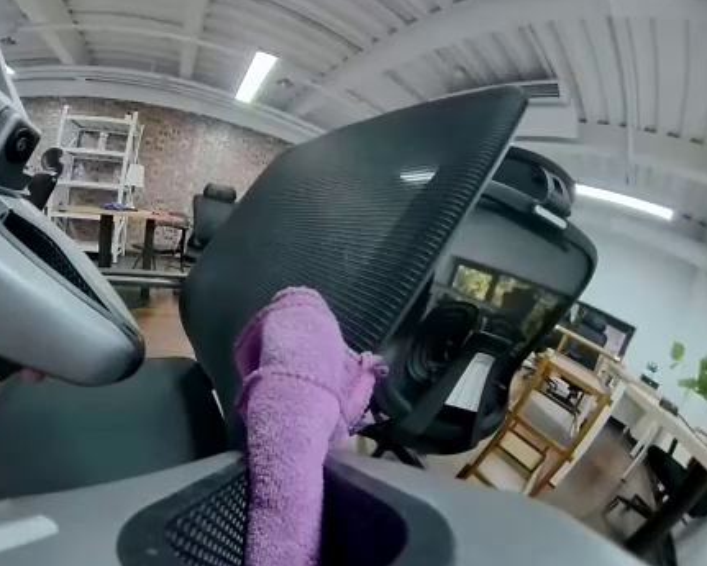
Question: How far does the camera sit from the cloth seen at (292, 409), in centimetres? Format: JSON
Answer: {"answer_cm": 7.6}

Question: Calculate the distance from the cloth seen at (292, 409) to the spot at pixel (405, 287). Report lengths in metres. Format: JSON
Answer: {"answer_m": 0.092}

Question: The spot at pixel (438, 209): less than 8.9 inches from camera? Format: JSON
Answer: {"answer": true}

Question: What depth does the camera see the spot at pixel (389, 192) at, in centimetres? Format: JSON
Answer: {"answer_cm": 20.4}

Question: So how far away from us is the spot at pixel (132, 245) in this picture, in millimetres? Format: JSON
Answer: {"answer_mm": 2549}

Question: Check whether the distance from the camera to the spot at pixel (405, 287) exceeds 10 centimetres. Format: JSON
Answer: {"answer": true}

